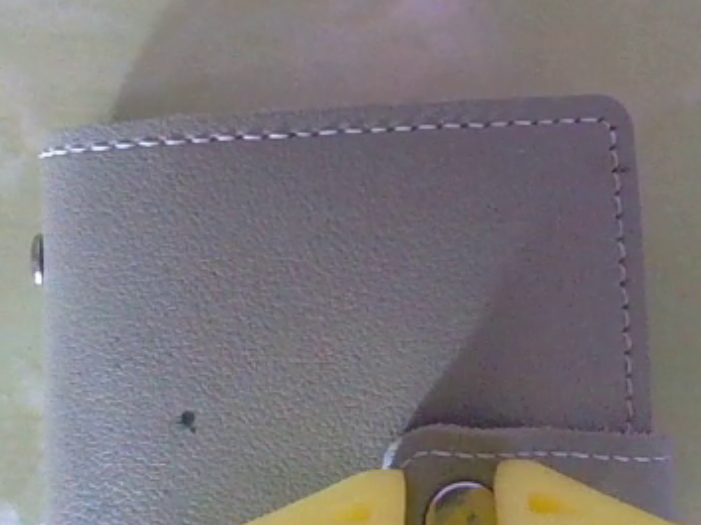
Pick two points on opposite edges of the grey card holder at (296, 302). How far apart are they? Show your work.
True span ≈ 7.8 cm
Edges: (47, 380), (645, 353)
Span in the image = √((645 - 47)² + (380 - 353)²) = 599 px
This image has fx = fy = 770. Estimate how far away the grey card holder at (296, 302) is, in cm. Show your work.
Depth = focal length · true span / span in the image = 770 · 7.8 / 599 = 10.0 cm
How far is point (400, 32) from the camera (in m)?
0.111
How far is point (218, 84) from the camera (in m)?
0.109
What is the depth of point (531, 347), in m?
0.099
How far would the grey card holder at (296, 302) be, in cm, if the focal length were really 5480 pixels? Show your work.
Depth = focal length · true span / span in the image = 5480 · 7.8 / 599 = 71.4 cm
